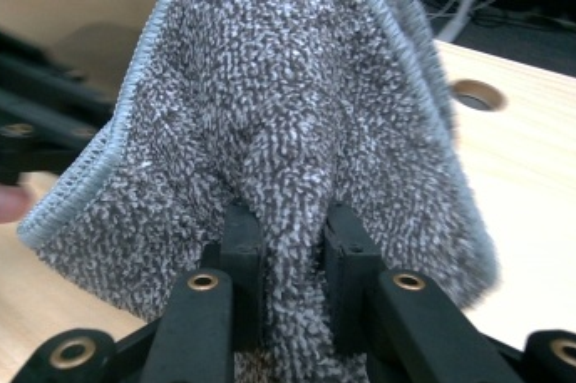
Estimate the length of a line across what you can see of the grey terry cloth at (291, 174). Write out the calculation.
Real span ≈ 11.9 cm
Opposite edges: (132, 60), (472, 305)
Span in pixels = √((472 - 132)² + (305 - 60)²) = 419 px
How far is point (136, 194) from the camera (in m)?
0.10
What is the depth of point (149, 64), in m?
0.09
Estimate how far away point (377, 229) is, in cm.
10.4
